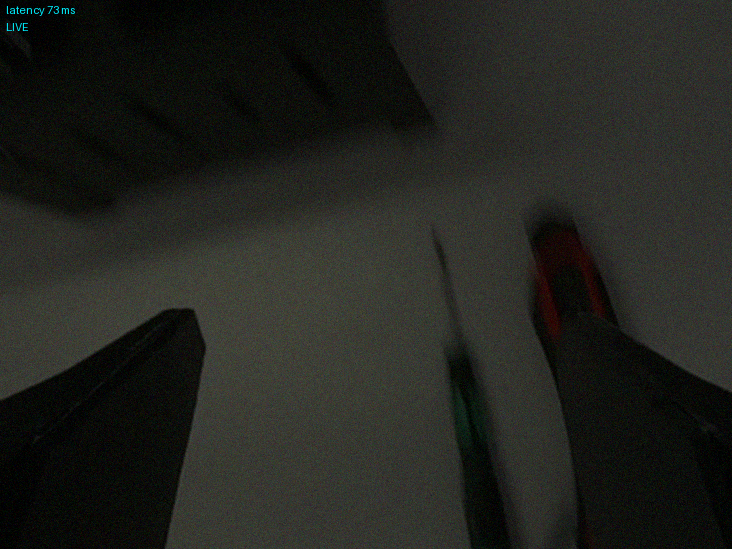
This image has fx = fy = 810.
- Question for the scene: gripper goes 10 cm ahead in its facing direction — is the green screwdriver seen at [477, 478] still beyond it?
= No
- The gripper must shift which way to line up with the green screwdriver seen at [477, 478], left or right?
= right
